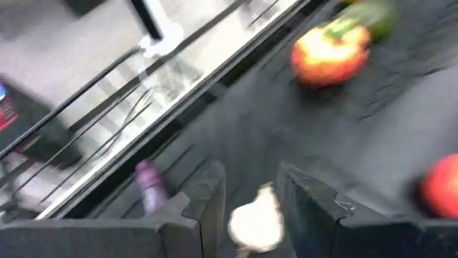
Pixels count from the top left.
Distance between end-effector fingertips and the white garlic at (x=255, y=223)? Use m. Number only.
0.124

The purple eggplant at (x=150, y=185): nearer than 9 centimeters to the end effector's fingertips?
No

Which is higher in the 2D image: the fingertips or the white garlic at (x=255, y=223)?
The fingertips

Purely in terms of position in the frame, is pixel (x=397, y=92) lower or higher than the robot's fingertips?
Higher

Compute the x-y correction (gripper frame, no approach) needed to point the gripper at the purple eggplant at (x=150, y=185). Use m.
left: 0.098, down: 0.086

